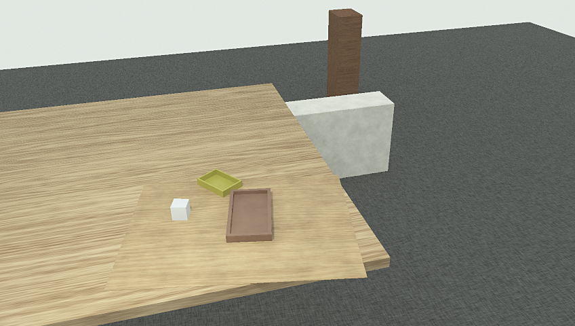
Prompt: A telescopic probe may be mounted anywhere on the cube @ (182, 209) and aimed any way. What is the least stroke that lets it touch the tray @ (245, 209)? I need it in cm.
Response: 9.0

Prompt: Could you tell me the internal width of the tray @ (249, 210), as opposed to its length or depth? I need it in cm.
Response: 8.1

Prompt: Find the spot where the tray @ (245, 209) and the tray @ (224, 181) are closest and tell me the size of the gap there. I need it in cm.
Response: 0.9

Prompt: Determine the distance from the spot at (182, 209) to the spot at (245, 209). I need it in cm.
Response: 14.2

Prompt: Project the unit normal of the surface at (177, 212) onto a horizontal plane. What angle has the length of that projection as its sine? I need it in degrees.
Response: 90

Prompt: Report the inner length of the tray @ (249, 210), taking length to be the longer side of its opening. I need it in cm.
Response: 16.5

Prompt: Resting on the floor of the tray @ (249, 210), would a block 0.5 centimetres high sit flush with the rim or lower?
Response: Yes.

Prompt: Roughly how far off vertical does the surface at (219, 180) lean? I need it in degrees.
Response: 89

